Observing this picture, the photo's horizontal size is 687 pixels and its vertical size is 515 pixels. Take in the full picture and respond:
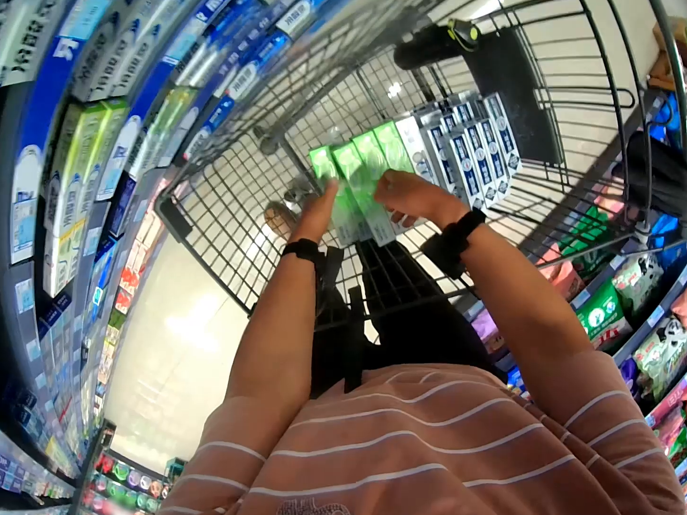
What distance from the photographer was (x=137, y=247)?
854 mm

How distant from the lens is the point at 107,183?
0.389 metres

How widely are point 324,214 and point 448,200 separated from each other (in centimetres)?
22.5

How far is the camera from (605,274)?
802mm

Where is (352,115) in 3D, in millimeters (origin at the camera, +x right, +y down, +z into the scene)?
(22, -314, 591)

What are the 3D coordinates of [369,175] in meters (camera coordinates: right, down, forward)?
(0.050, -0.159, 0.553)

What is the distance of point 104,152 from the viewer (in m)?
0.327

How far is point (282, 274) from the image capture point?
0.403 meters

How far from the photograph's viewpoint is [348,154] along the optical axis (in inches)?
21.00

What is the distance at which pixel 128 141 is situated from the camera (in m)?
0.371

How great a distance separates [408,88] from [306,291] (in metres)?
0.511

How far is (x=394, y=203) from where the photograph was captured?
40.2 cm

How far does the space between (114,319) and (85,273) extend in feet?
2.857

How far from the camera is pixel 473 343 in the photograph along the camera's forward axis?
52.5 centimetres

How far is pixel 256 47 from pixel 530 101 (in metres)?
0.663

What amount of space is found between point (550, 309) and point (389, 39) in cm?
61.7

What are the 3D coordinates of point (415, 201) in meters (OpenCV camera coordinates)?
(0.092, -0.073, 0.365)

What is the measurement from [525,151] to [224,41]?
64.0cm
